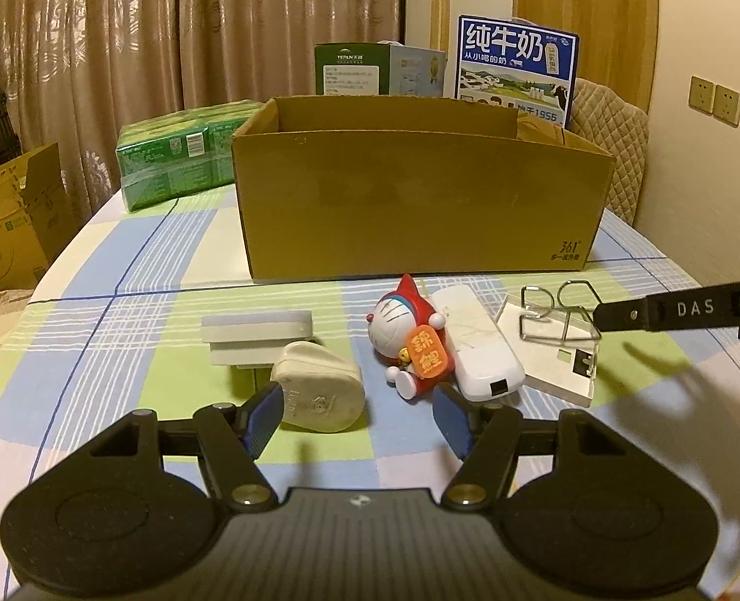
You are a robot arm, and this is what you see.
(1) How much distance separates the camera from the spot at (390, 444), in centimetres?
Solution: I'd say 19.1 cm.
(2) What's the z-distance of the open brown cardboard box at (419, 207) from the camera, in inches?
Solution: Roughly 11.1 in from the viewpoint.
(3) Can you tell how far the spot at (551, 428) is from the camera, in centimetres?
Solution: I'd estimate 8.7 cm.
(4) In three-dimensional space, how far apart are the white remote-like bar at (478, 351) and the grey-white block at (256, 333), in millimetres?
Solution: Just about 131 mm.
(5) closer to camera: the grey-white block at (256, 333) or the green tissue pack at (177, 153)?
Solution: The closer one is the grey-white block.
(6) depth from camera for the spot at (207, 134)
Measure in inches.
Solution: The spot at (207, 134) sits about 16.9 in away.
